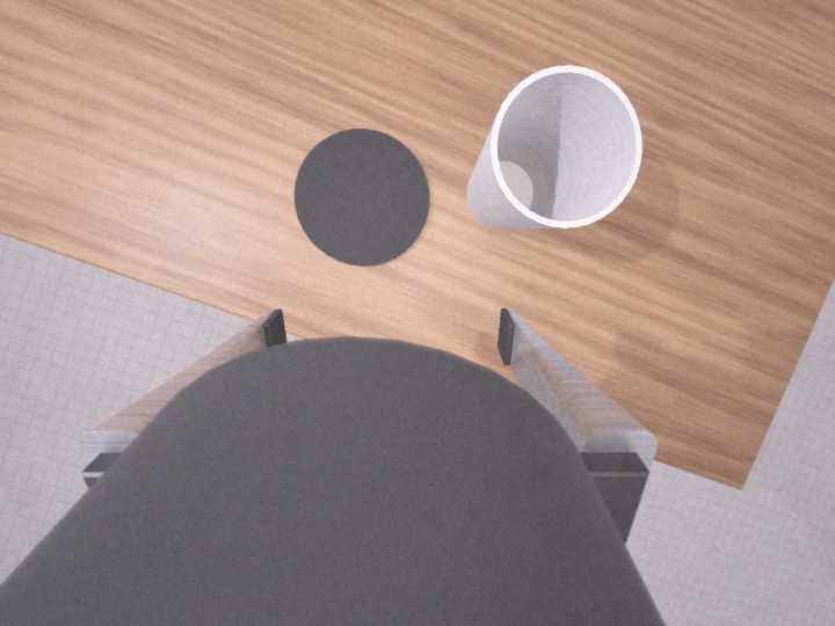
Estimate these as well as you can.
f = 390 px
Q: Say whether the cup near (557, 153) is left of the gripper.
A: No
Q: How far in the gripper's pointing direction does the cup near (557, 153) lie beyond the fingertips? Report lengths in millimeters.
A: About 145 millimeters
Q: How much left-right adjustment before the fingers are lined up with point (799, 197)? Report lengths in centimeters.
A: Right: 32 centimeters
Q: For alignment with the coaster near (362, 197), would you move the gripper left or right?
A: Left
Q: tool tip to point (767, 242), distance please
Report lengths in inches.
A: About 14 inches
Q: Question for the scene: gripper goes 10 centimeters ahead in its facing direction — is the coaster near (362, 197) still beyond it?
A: Yes
